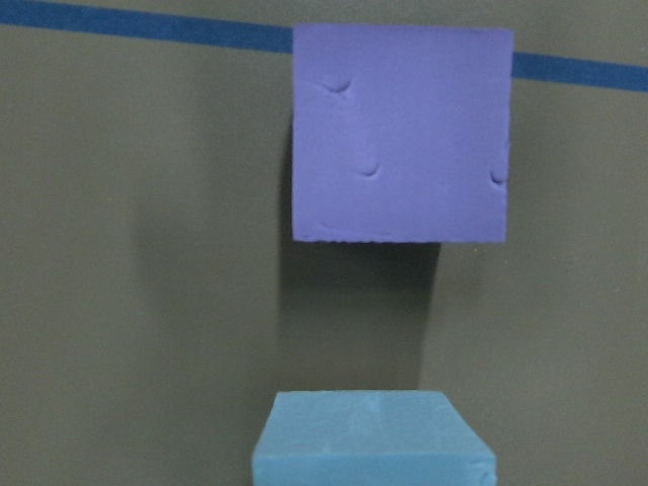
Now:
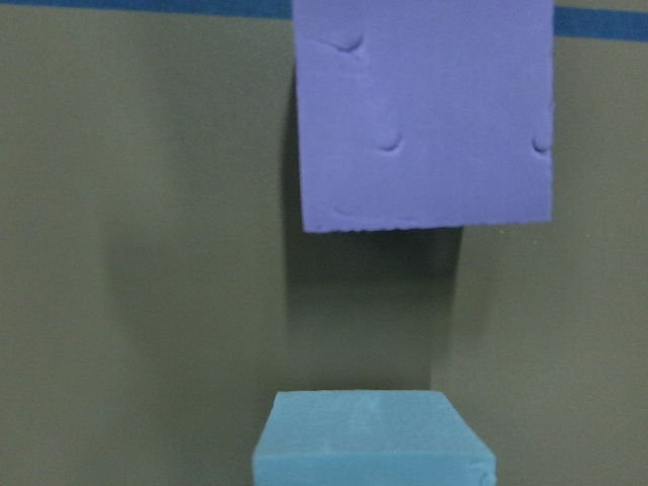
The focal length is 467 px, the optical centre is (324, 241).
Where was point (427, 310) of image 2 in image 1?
[405, 317]
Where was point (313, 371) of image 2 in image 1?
[300, 367]
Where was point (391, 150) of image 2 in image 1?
[370, 175]
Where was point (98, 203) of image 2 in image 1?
[117, 205]
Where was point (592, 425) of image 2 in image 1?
[553, 432]
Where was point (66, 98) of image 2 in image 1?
[94, 113]
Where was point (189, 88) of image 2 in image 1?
[203, 109]
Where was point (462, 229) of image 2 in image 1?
[438, 246]
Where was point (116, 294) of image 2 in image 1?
[127, 287]
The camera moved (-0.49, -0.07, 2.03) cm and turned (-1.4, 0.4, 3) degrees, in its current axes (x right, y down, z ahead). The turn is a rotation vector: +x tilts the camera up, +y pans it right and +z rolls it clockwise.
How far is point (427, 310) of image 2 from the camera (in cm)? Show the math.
Match in image 1: (405, 317)
Lens distortion: small
With the camera's turn undone = (405, 317) rotated by (1.4, -0.4, -3) degrees = (405, 301)
Parallax in x = 405 − 427 = -22 px
Pixels from centre = 405 − 324 = 81 px
Depth = (focal length × move right − pixels from centre × move ahead) / parallax = (467 × (-0.49) − 81 × 2.03) / (-22) = (-228.83 − 164.43) / (-22) = -393.26 / (-22) = 17.9 cm
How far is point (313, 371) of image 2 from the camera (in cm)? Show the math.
Match in image 1: (300, 367)
Lens distortion: small
With the camera's turn undone = (300, 367) rotated by (1.4, -0.4, -3) degrees = (303, 356)
Parallax in y = 356 − 371 = -15 px
Pixels from centre = 356 − 241 = 115 px
Depth = (focal length × move down − pixels from centre × move ahead) / parallax = (467 × (-0.07) − 115 × 2.03) / (-15) = (-32.69 − 233.45) / (-15) = -266.14 / (-15) = 17.7 cm
